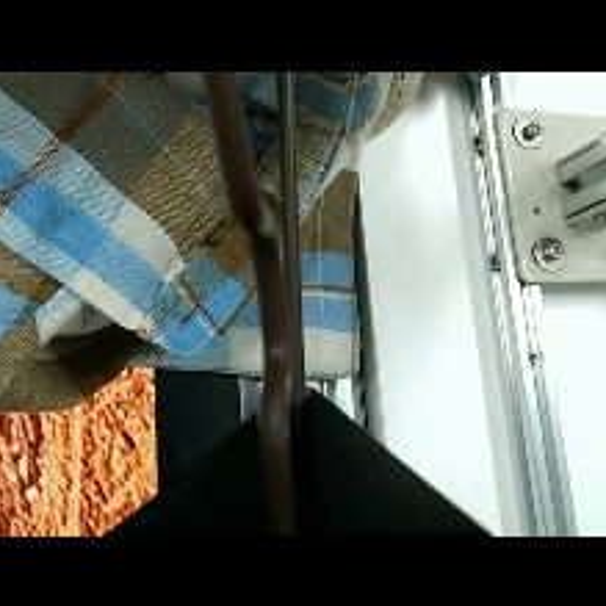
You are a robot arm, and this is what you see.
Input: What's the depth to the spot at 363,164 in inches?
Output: 13.6
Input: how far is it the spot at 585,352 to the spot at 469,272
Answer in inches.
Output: 3.0
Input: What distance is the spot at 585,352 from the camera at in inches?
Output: 14.0
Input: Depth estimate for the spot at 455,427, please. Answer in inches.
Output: 12.8
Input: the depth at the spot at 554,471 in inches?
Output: 12.6
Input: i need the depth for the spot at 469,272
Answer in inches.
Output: 13.7
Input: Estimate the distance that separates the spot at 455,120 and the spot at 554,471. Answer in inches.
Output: 7.5
